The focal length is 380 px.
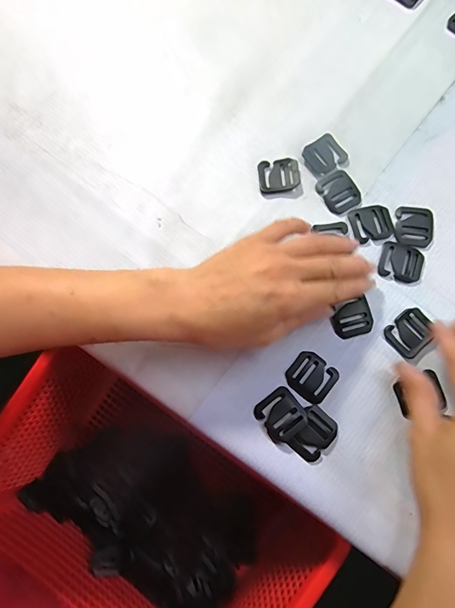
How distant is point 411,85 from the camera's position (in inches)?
13.99

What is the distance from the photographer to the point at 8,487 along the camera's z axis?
403 millimetres

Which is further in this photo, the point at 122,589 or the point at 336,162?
the point at 122,589

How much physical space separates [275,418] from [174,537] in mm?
222

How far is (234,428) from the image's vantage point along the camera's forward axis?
11.04 inches

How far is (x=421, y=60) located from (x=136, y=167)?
11.33 inches

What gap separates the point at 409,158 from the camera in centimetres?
33.5

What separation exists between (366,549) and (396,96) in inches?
14.97

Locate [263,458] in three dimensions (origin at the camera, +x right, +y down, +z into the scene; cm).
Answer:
(2.7, 11.4, 27.4)

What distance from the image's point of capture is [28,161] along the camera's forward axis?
34.7 centimetres

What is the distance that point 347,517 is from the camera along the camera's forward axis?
0.26 metres

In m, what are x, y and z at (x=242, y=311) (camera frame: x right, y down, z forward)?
(0.010, 0.005, 0.244)

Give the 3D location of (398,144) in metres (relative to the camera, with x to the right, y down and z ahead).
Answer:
(0.154, -0.142, 0.340)

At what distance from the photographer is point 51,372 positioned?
0.35m

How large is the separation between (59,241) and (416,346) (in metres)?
0.31

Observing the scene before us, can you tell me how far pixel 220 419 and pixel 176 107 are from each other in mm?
275

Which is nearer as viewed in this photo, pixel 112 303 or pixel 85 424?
pixel 112 303

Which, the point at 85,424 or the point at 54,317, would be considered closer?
the point at 54,317

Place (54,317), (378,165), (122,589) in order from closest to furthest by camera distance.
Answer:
1. (54,317)
2. (378,165)
3. (122,589)

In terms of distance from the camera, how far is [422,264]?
1.009 feet

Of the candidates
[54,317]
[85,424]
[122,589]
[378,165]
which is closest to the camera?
[54,317]

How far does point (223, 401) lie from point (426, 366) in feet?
0.52

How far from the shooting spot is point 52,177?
344 mm
